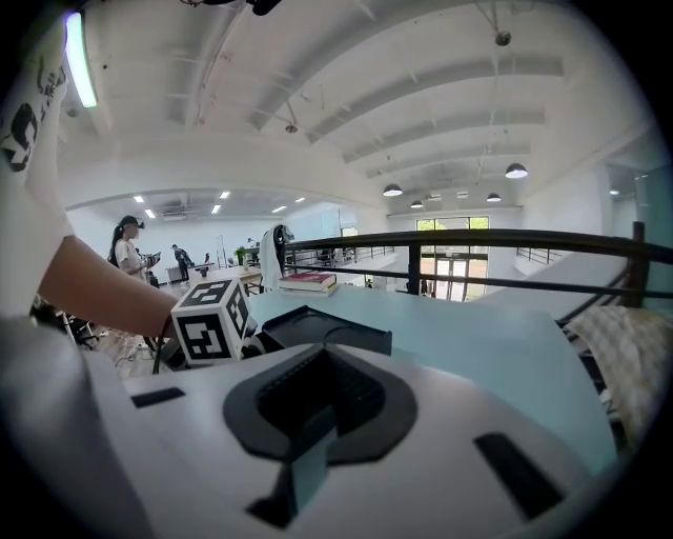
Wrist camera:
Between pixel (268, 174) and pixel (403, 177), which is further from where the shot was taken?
pixel (403, 177)
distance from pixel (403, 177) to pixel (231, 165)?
18.0 feet
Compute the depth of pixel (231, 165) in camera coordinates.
8.5 feet
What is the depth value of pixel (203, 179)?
7.6 feet
